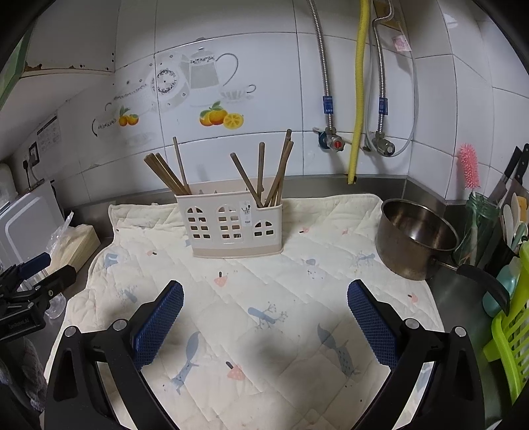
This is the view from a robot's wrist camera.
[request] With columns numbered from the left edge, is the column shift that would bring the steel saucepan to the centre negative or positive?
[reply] negative
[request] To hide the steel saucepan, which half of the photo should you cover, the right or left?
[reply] right
